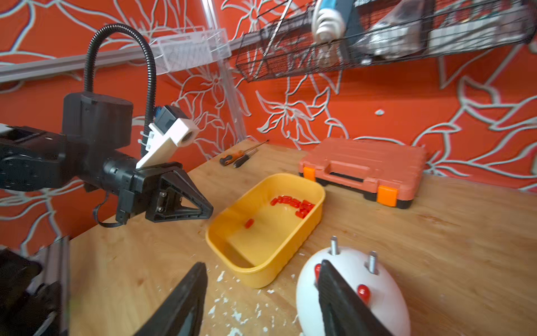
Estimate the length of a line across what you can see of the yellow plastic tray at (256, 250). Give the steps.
Physical span ≈ 16.9 cm
Opposite edges: (238, 199), (298, 248)
Span in pixels = √((298 - 238)² + (248 - 199)²) = 77 px
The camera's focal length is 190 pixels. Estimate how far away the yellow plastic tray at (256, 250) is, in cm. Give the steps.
Distance = focal length · physical span / span in pixels = 190 · 16.9 / 77 = 41.7 cm
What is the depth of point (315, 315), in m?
0.192
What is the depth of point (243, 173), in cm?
68.4
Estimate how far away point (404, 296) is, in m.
0.270
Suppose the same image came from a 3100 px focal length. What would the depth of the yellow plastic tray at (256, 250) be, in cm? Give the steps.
Distance = focal length · physical span / span in pixels = 3100 · 16.9 / 77 = 680.4 cm
